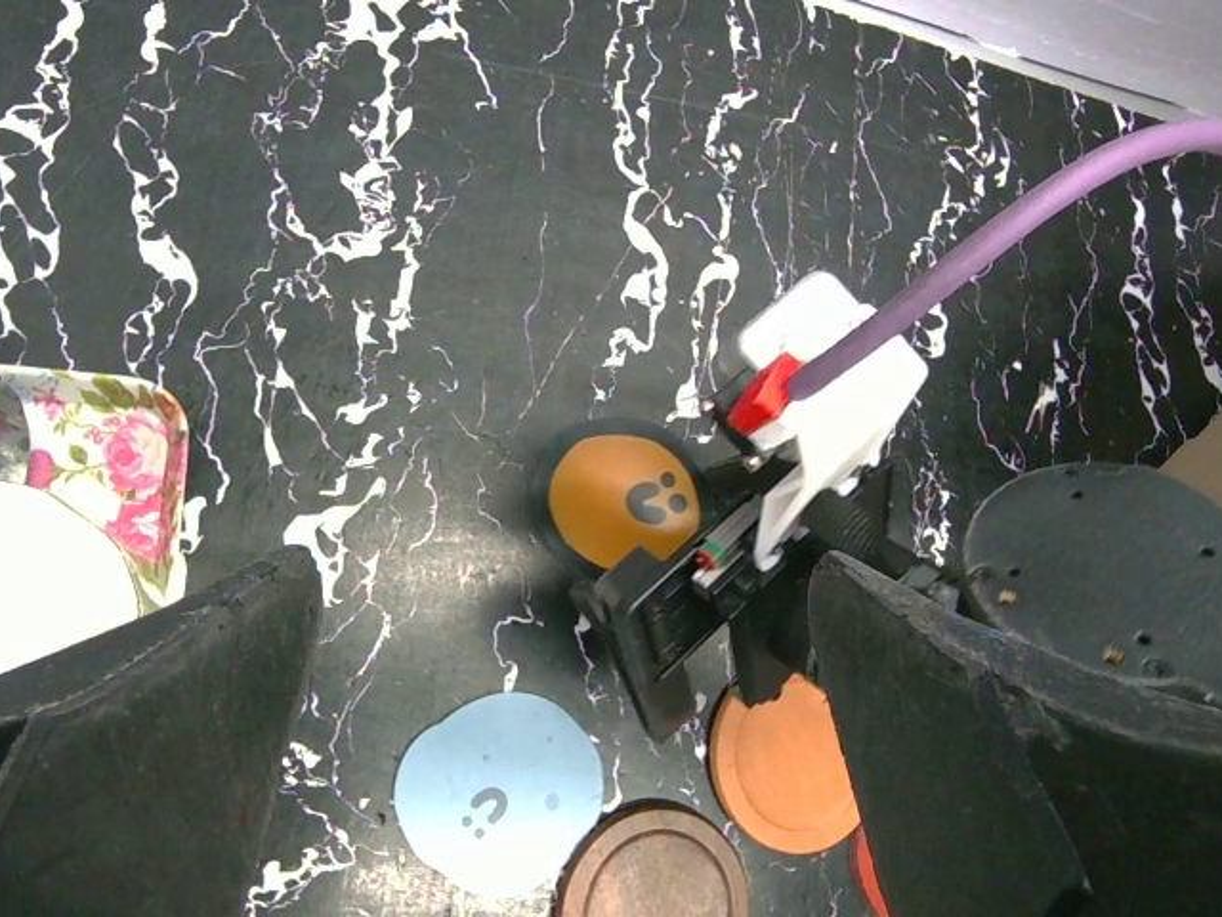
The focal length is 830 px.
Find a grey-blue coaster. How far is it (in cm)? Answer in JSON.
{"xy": [497, 784], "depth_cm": 35.3}
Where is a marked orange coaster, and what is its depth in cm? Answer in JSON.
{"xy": [778, 768], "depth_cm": 38.4}
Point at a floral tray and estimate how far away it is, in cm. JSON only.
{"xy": [109, 434], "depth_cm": 33.1}
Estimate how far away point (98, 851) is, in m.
0.081
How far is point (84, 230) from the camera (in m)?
0.345
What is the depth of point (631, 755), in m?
0.373
